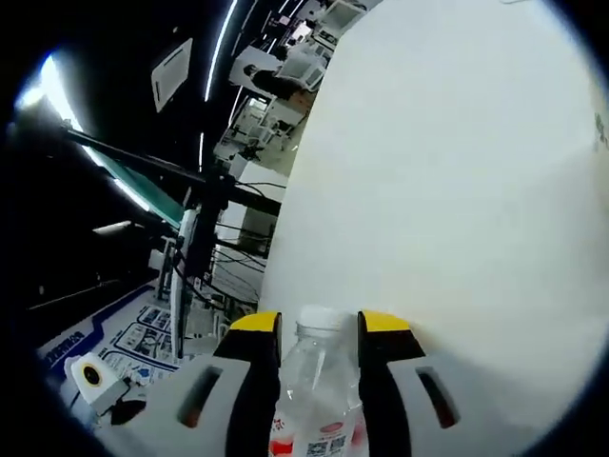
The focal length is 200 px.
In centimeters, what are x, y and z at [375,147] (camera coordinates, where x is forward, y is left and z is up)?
(17.2, -5.6, 6.9)

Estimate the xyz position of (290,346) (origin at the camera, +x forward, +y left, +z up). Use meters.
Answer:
(0.183, 0.026, -0.133)

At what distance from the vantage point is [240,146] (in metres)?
4.906

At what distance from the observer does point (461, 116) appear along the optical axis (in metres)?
0.094

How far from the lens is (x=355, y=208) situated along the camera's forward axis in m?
0.171

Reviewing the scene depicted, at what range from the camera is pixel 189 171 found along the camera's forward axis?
36.8 cm

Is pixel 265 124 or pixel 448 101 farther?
pixel 265 124

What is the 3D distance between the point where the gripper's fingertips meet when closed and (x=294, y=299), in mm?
94

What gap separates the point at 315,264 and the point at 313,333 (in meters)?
0.101

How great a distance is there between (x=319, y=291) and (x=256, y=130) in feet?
15.191

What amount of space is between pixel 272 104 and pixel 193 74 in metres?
1.982

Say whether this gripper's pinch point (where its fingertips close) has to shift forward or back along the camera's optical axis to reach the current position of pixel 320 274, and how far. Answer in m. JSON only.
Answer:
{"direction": "forward", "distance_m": 0.057}

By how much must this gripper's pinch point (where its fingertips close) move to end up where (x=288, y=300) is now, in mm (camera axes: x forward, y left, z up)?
(94, 43, -37)

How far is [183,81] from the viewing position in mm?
2275

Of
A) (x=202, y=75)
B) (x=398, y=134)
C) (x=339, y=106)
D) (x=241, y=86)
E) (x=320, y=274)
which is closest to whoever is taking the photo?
(x=398, y=134)

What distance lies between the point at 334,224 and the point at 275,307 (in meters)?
0.143

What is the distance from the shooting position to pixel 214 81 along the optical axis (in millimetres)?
3894

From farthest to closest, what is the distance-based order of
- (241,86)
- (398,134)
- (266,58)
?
1. (241,86)
2. (266,58)
3. (398,134)

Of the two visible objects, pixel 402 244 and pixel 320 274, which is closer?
pixel 402 244

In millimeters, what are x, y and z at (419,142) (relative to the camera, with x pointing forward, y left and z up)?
(126, -77, 59)

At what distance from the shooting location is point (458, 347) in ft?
0.204

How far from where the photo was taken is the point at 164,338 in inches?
78.97

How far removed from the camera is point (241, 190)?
0.421 metres

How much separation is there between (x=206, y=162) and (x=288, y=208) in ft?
17.945

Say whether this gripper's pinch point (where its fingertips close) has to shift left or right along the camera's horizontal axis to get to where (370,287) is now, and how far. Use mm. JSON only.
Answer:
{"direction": "right", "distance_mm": 26}

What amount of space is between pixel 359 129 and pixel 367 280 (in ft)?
0.535

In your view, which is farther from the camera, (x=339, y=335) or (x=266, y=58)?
(x=266, y=58)
